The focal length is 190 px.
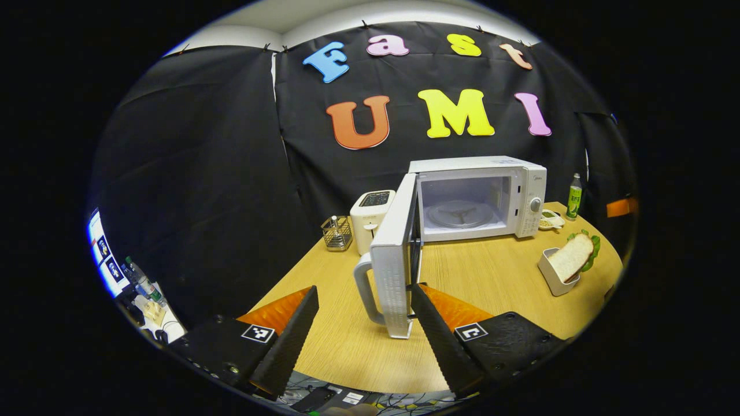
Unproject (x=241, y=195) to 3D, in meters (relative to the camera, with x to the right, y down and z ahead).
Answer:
(-0.537, -0.078, 0.648)

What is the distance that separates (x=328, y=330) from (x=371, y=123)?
2.834 ft

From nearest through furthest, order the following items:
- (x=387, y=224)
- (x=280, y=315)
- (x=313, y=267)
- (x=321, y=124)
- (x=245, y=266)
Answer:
(x=280, y=315) → (x=387, y=224) → (x=313, y=267) → (x=245, y=266) → (x=321, y=124)

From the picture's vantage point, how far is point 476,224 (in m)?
0.493

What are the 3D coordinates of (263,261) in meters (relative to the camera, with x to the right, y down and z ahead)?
(-0.490, 0.265, 0.730)

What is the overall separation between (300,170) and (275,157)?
15.4cm

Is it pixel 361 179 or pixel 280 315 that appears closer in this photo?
pixel 280 315

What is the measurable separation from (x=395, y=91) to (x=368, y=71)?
0.624ft

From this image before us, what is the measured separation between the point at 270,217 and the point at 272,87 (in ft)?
2.558

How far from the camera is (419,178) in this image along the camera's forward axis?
1.445 ft

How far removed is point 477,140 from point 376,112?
495mm

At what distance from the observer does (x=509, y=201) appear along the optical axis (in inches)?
16.31

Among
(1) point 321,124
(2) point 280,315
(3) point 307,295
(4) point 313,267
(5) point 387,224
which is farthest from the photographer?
(1) point 321,124

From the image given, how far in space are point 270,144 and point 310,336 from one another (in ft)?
2.795

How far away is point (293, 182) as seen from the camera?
2.772 ft

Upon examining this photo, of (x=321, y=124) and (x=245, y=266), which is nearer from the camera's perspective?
(x=245, y=266)

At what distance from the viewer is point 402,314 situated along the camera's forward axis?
0.643 ft

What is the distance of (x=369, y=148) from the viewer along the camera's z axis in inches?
31.45

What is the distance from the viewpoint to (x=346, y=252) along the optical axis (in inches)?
21.80

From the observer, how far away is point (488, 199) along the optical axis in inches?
22.26

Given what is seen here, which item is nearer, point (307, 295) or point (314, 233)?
point (307, 295)

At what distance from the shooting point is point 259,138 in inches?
26.64

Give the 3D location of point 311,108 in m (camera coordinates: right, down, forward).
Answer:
(-0.283, -0.572, 0.749)
